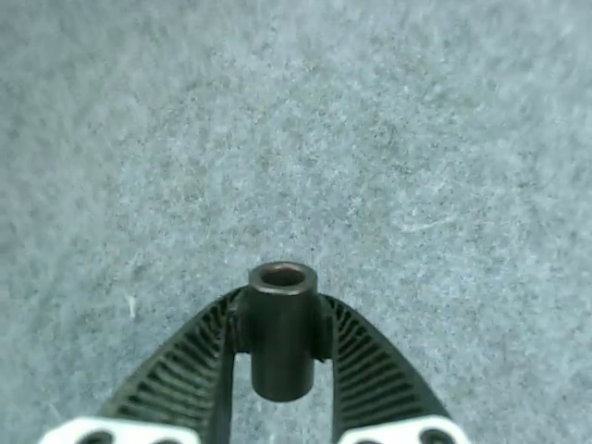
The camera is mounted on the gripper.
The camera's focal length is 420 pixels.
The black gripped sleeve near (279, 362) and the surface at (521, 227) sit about 12.3 centimeters from each other.
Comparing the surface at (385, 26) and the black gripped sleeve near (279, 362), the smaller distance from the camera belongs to the black gripped sleeve near (279, 362).
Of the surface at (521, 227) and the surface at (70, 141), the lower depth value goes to the surface at (521, 227).
